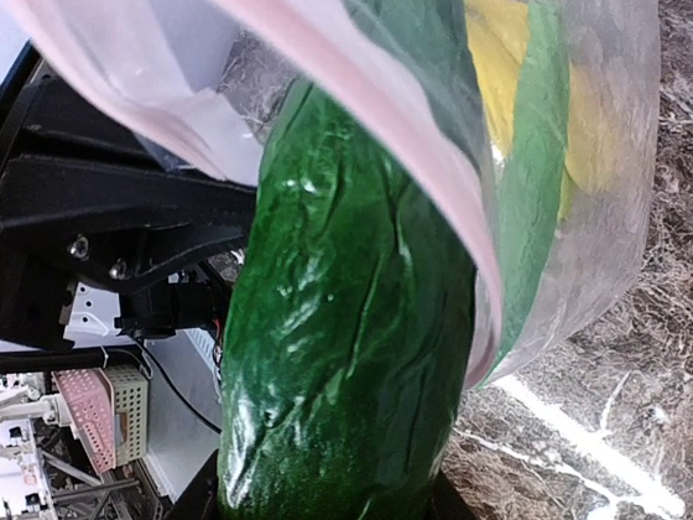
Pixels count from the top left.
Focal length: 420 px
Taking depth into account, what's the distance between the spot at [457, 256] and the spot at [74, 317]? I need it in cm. Roughly 44.6 cm in a straight line.
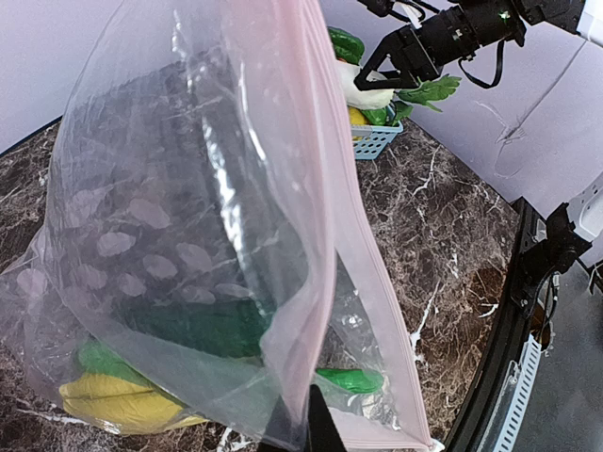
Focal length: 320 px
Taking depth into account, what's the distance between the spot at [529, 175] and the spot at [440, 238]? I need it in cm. Roughly 34.9 cm in a straight line.
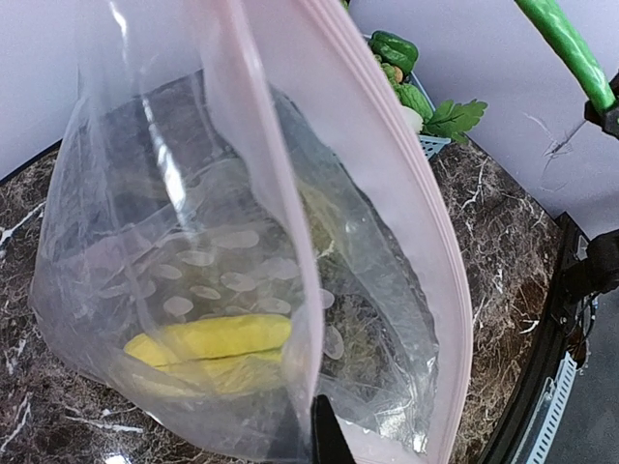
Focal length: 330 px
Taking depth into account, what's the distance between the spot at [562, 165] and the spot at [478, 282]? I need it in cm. Roughly 39.3 cm in a straight line.
